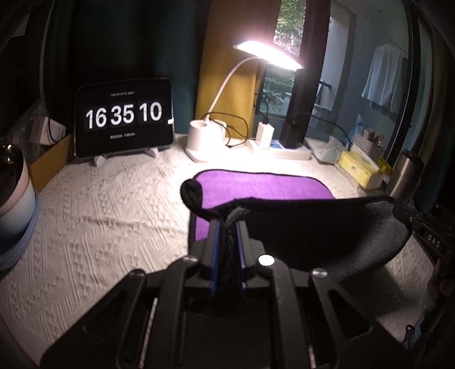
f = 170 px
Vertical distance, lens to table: 7.5 inches.
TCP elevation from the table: 3.4 inches.
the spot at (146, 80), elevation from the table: 6.4 inches.
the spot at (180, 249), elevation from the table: 0.0 inches.
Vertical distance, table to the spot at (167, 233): 0.0 inches.
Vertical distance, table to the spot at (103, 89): 6.0 inches.
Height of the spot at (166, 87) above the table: 5.6 inches.
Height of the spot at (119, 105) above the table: 4.3 inches.
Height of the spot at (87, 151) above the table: 1.0 inches.
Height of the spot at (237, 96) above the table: 5.3 inches.
